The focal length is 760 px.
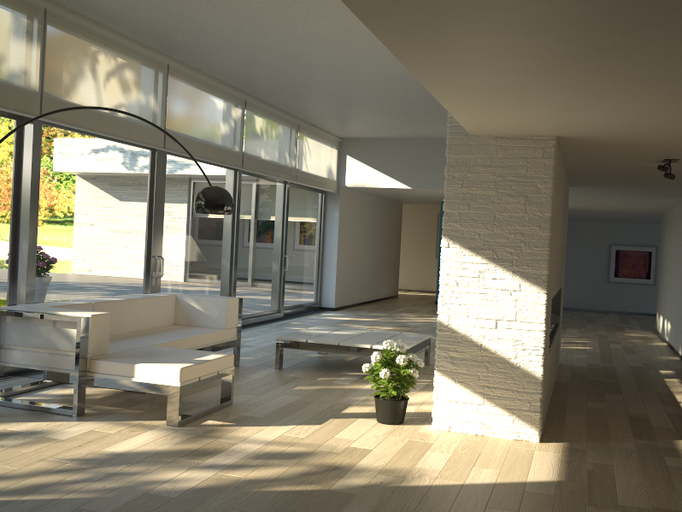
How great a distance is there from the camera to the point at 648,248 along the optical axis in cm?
1598

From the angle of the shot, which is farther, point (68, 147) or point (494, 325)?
point (68, 147)

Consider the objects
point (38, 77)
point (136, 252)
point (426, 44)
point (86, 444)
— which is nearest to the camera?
point (426, 44)

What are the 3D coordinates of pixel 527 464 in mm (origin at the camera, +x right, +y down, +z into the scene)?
(1065, 1189, 4324)

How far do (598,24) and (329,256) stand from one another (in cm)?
1104

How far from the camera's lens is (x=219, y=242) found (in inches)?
368

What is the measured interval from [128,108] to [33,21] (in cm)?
141

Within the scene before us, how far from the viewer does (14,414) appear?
486 centimetres

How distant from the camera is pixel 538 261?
4.82m

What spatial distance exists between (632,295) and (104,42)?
501 inches

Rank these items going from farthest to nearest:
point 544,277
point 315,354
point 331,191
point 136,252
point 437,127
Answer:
point 331,191, point 437,127, point 315,354, point 136,252, point 544,277

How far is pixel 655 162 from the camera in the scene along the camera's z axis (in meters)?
5.88

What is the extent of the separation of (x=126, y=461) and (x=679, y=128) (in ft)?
11.7

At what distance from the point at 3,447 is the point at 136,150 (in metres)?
4.00

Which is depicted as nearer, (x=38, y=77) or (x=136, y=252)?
(x=38, y=77)

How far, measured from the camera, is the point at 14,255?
613 cm

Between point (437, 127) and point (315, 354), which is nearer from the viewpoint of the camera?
point (315, 354)

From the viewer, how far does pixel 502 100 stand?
12.3 ft

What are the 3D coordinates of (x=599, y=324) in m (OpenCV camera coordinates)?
(4.58, 1.21, 13.43)

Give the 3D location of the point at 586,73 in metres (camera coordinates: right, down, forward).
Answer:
(1.01, -0.75, 3.10)

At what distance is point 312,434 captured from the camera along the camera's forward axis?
15.6 feet

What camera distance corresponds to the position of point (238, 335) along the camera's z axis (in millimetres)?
7103

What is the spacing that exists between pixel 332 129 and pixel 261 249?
2703 mm
